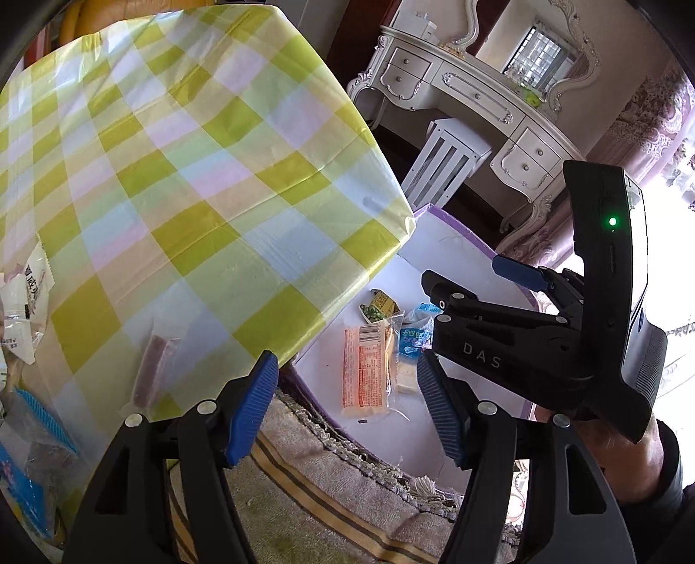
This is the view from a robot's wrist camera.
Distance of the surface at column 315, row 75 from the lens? 21.8 centimeters
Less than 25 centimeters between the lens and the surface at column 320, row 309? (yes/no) Yes
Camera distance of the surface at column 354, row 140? 24.5 centimeters
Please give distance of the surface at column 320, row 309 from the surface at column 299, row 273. 3.1 centimeters
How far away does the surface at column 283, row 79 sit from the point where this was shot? 22.3 centimeters
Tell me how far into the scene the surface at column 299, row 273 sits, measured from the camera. 19.6 centimeters
